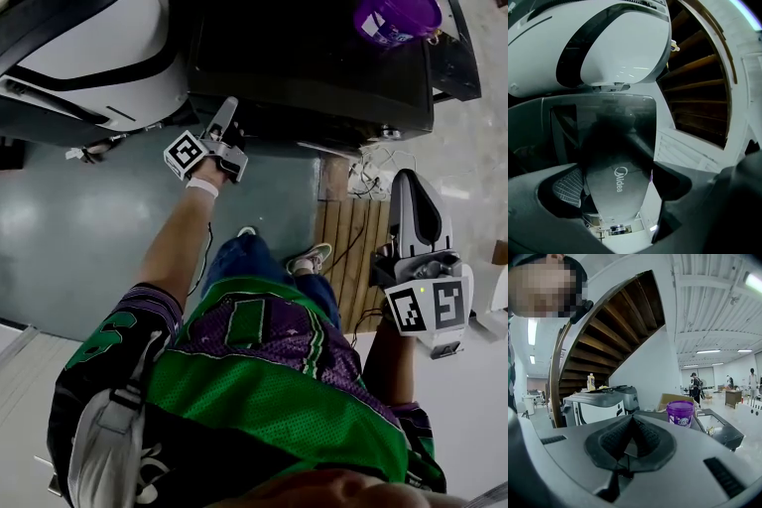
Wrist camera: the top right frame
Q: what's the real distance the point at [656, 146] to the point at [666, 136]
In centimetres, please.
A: ~85.2 cm.
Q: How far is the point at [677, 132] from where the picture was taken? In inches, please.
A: ~73.2 in.
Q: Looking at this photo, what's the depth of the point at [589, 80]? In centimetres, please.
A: ~25.8 cm.
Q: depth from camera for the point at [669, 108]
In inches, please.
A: ~70.3 in.
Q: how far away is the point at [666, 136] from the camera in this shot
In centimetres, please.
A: ~225.7 cm.
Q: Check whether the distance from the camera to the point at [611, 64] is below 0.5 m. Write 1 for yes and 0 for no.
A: 1
